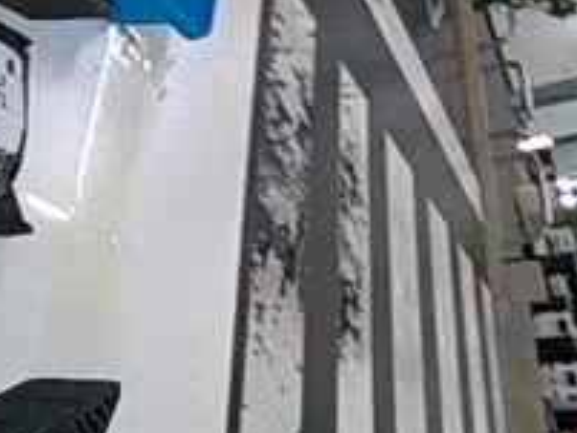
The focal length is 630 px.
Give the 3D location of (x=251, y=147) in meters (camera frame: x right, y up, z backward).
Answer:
(-0.130, 0.252, -2.289)

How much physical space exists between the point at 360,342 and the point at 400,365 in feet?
1.862

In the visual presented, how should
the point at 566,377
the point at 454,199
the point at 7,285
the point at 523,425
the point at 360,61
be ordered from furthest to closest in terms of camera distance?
the point at 566,377 > the point at 523,425 > the point at 454,199 > the point at 360,61 > the point at 7,285

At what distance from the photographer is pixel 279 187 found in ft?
7.997

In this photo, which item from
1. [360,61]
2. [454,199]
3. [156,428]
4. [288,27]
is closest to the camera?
[156,428]

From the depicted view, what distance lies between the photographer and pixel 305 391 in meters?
2.325

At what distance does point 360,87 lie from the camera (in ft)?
11.902

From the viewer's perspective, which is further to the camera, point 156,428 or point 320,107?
point 320,107

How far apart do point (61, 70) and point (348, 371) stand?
243.8cm

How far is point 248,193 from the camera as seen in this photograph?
219.2 centimetres

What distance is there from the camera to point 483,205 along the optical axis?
22.892 feet

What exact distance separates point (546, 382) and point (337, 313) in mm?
7314

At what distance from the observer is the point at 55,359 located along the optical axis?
409mm

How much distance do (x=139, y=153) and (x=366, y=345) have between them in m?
2.560

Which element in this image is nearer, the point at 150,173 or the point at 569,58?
the point at 150,173

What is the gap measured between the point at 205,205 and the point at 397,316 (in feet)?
9.890

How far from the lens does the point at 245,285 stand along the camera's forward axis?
6.804ft

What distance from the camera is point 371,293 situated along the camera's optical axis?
315.2cm

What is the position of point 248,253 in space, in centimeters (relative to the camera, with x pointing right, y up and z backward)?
(-12.9, -12.4, -212.3)

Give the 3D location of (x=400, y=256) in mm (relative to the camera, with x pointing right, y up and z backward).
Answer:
(679, -242, -3724)

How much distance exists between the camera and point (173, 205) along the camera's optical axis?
546 mm

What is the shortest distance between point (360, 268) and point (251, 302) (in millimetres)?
1092

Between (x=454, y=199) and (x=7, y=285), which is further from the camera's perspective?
(x=454, y=199)
